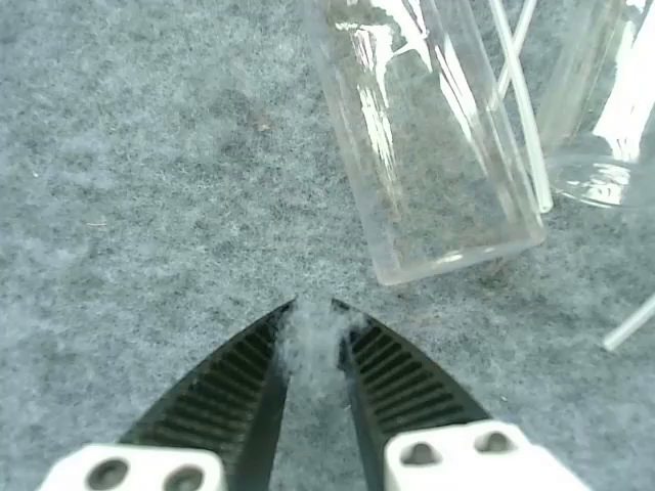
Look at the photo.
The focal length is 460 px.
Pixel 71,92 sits fifteen centimetres from the camera.
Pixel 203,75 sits fifteen centimetres from the camera.
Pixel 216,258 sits fourteen centimetres from the camera.
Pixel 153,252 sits fourteen centimetres from the camera.
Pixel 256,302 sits fourteen centimetres from the camera.
